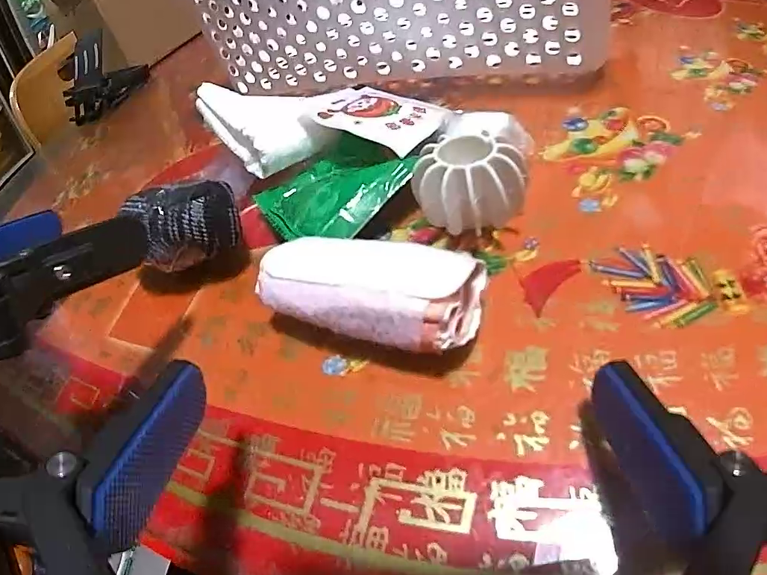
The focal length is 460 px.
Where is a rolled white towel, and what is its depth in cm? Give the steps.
Pixel: (371, 292)
Edges: (360, 341), (380, 241)
Apparent span = √((380 - 360)² + (341 - 241)²) = 102 px
Physical span ≈ 3.2 cm
Distance from the camera = focal length × physical span / apparent span = 460 × 3.2 / 102 = 14.4 cm
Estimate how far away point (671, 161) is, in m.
0.184
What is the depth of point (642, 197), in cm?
17.3
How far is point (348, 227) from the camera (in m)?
0.182
